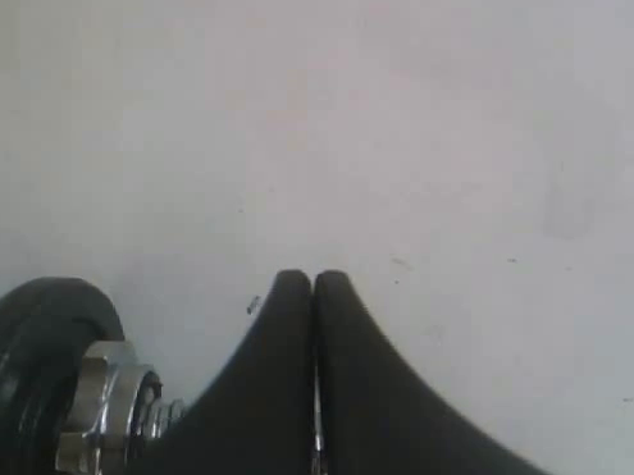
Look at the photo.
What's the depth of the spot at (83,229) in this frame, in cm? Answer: 22.6
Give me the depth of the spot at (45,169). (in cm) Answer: 22.5
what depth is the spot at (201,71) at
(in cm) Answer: 22.5
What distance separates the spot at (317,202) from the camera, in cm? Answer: 22.9
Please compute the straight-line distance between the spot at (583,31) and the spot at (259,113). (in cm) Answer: 12.3
